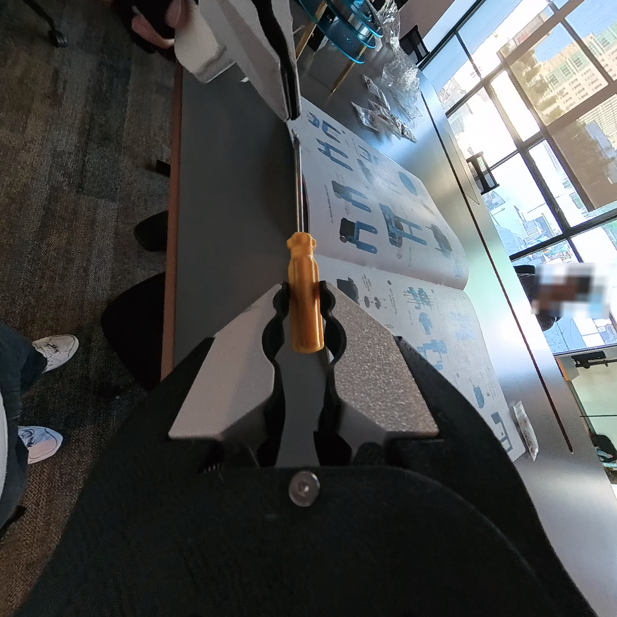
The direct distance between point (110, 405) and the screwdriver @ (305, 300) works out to 119.3 centimetres.
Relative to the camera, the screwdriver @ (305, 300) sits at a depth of 13.7 centimetres.
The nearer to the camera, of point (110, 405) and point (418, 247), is point (418, 247).
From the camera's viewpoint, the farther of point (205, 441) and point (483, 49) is point (483, 49).
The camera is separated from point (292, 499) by 4.9 centimetres.
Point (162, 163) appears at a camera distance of 144.1 centimetres.
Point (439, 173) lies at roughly 52.6 centimetres from the camera.
